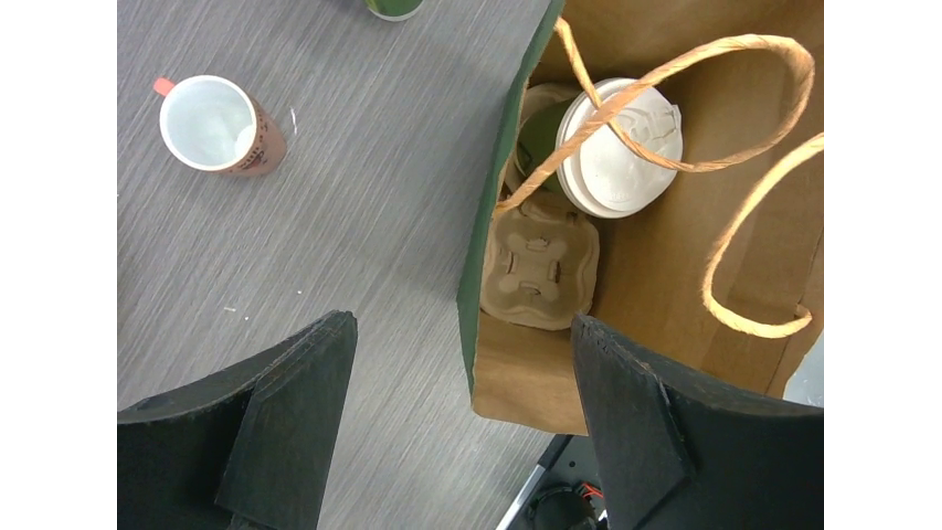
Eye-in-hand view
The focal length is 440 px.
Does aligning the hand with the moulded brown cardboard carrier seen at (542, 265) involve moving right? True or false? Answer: True
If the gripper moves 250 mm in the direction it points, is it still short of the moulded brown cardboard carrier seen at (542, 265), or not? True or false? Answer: False
